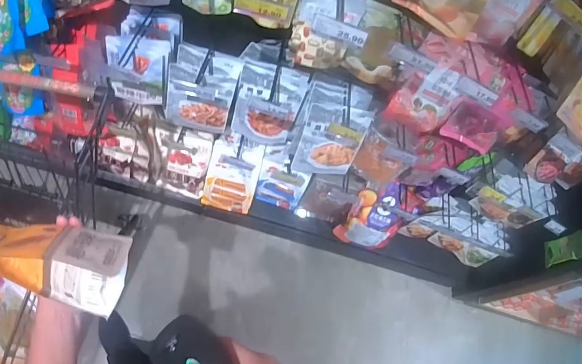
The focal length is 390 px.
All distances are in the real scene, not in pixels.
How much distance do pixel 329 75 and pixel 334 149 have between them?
198mm

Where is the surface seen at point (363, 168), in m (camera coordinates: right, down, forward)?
(0.212, -0.042, 1.106)

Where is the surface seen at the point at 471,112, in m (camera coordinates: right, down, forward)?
(0.449, -0.172, 0.853)

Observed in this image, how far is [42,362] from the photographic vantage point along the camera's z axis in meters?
0.343

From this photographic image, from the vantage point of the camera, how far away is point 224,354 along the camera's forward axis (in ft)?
1.058

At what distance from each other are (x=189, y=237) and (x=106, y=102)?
844mm

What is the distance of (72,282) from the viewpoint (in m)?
0.362

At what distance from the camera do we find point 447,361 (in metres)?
1.404

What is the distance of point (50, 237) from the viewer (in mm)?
397

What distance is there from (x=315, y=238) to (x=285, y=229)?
0.124 m

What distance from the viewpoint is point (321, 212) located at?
136.6 cm

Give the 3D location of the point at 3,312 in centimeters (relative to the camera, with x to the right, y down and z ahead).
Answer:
(-66.3, 30.6, 68.0)

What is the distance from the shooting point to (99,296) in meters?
0.379

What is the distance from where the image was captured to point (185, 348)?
31.9 centimetres

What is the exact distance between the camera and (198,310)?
4.182ft

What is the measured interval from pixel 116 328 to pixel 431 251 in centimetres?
125.9
